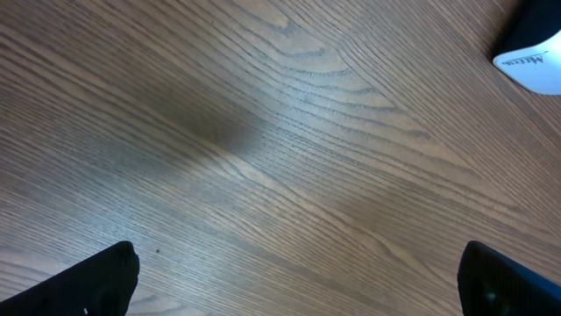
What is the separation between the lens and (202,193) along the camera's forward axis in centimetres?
26.1

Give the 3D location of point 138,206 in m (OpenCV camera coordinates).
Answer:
(-0.127, 0.043, 0.251)

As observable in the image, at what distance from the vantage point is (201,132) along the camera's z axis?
245 mm

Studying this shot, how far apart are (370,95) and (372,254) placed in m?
0.179

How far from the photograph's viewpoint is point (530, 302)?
0.208 ft

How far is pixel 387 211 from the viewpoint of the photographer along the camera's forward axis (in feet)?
1.021

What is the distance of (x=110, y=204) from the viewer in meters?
0.246

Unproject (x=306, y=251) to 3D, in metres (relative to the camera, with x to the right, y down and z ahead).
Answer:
(0.026, 0.099, 0.303)

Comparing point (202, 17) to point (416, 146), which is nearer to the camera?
point (202, 17)

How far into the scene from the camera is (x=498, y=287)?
73 millimetres

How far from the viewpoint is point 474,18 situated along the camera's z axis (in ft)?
0.889

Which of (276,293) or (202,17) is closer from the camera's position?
(202,17)

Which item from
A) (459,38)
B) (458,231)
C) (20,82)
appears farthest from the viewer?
(458,231)

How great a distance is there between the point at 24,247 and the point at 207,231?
152 millimetres

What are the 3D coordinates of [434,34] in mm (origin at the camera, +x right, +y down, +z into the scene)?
(144, -117, 267)

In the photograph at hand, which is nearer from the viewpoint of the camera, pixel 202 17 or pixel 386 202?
pixel 202 17

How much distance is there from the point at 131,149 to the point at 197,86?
7.6 cm

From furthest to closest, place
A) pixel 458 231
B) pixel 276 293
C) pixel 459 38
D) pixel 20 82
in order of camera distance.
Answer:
1. pixel 458 231
2. pixel 276 293
3. pixel 459 38
4. pixel 20 82

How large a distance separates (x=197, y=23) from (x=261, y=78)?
0.214ft

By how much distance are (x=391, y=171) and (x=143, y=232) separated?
0.821 feet

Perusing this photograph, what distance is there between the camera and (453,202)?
329 millimetres

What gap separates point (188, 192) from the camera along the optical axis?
25.7 centimetres

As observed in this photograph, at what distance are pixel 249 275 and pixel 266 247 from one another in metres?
0.035
